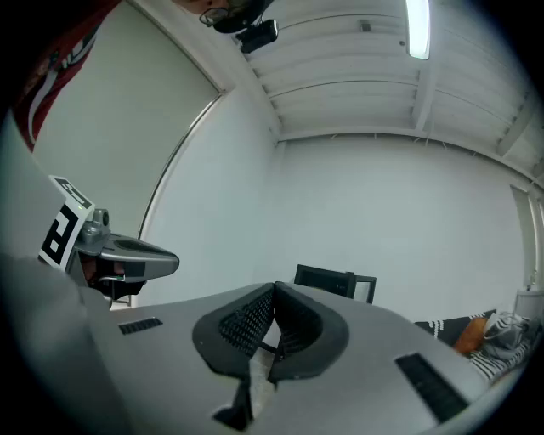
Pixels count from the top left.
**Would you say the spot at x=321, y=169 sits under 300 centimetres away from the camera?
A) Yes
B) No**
A)

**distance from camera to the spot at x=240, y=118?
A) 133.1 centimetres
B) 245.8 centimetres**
A)

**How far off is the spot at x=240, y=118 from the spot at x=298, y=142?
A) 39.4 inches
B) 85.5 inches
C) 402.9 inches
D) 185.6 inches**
A)

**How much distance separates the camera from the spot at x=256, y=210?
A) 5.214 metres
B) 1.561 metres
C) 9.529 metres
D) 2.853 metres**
B)

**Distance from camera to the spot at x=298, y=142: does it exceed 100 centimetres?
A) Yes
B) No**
A)

